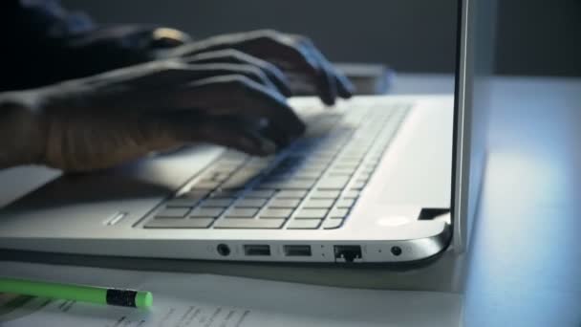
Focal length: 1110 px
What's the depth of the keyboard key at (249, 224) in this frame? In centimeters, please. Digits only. 60.5
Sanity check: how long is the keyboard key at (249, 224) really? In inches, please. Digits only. 1.5
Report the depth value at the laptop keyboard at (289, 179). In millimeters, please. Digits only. 691
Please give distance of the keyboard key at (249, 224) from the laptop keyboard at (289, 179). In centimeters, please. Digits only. 9.1
